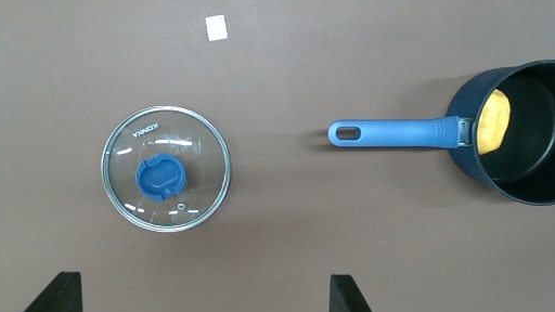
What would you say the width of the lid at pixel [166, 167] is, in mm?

172mm

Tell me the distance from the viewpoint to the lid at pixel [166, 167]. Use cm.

51.4cm

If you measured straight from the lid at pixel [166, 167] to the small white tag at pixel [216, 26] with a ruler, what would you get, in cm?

19.4cm

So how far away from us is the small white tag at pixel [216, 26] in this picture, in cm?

55.2cm

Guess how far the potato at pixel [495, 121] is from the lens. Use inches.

20.4in

